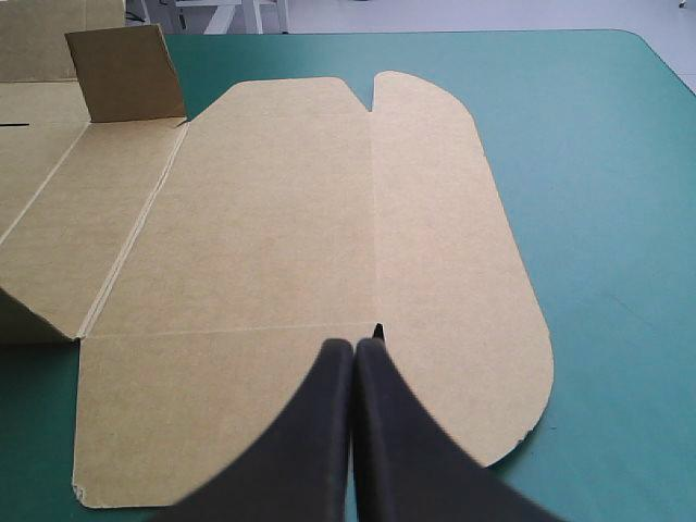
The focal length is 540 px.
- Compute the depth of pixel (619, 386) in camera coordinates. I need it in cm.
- 29.6 centimeters
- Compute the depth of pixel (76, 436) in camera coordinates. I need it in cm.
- 28.0 centimeters
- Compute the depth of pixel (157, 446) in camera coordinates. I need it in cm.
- 27.4 centimeters
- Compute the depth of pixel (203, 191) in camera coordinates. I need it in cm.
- 44.5 centimeters
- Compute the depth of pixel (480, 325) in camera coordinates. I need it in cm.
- 32.9 centimeters
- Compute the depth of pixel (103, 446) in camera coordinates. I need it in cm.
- 27.5 centimeters
